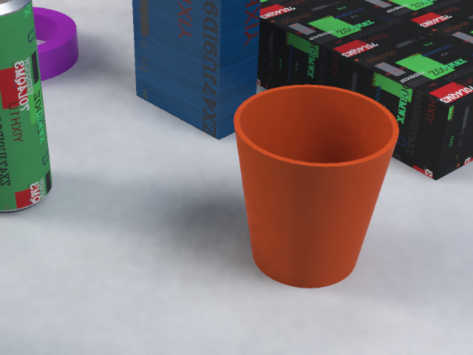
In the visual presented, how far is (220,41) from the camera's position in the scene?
561 millimetres

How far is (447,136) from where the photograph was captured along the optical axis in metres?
0.55

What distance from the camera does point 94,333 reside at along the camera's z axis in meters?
0.44

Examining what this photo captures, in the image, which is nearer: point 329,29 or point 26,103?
point 26,103

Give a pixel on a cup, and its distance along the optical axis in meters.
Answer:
(306,198), 0.427 meters

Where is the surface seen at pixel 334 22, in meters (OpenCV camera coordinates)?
(0.074, -0.117, 0.642)

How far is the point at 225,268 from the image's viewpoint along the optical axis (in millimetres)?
484

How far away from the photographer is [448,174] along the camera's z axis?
574 mm

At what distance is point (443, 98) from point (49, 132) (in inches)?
10.81

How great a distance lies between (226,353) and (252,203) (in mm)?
81

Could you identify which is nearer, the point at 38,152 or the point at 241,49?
the point at 38,152

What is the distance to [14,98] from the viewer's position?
481mm

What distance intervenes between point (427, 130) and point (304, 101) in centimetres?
11.2

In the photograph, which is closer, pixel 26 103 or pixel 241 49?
pixel 26 103

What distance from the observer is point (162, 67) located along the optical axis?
0.62 meters

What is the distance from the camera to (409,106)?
0.56 metres

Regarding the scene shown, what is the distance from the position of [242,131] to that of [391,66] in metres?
0.18

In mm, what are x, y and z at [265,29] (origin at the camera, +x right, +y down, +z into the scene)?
(22, -113, 645)
